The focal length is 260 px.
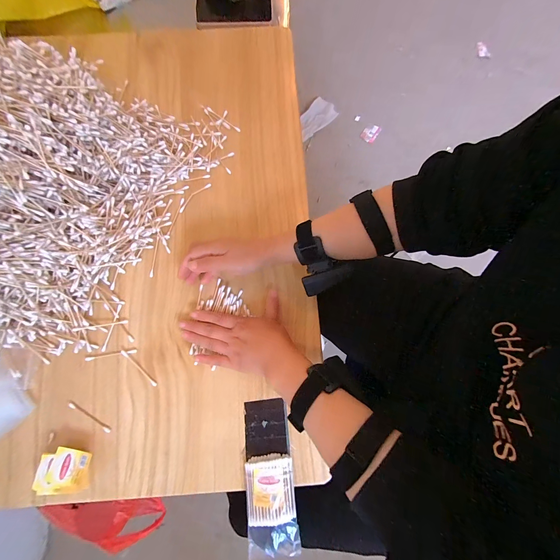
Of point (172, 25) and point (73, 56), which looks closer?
point (73, 56)

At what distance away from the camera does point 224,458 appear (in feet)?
1.181

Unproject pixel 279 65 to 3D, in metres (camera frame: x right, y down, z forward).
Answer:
(0.000, -0.401, 0.483)

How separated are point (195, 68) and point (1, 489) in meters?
0.727

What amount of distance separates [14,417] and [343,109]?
130.1cm

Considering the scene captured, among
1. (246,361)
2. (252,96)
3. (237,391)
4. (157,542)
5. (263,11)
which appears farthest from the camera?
(157,542)

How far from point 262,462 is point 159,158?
0.486 metres

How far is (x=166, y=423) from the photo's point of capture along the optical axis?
1.186 feet

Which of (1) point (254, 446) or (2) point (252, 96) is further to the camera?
(2) point (252, 96)

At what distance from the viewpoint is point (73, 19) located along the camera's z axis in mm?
559

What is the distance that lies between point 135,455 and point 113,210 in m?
0.357

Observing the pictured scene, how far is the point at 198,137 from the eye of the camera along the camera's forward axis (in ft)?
1.464

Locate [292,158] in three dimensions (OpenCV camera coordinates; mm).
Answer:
(22, -215, 459)

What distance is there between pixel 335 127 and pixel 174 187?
0.871 metres

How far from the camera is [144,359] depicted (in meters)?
0.381

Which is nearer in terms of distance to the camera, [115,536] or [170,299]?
[170,299]

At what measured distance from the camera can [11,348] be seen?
374 millimetres

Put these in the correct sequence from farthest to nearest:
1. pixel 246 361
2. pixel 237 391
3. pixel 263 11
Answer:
pixel 263 11, pixel 237 391, pixel 246 361

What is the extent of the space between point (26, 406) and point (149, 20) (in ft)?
2.715

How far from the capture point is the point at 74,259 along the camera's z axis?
37.1cm

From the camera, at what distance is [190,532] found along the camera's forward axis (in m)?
0.829

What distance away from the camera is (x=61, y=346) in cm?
38.2

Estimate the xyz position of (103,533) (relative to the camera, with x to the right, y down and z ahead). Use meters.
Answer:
(-0.432, 0.622, 0.635)
